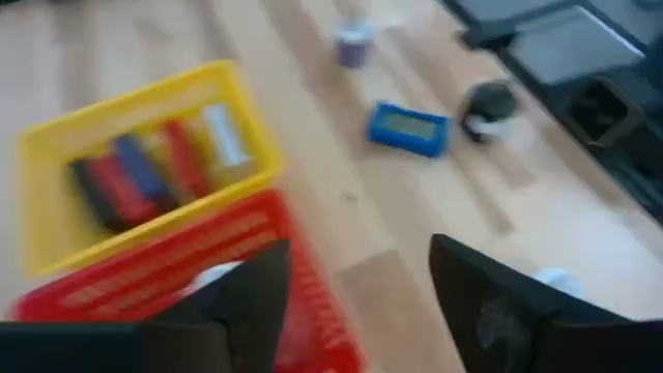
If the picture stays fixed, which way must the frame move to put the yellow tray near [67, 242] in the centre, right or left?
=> left
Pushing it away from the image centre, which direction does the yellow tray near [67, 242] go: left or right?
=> left
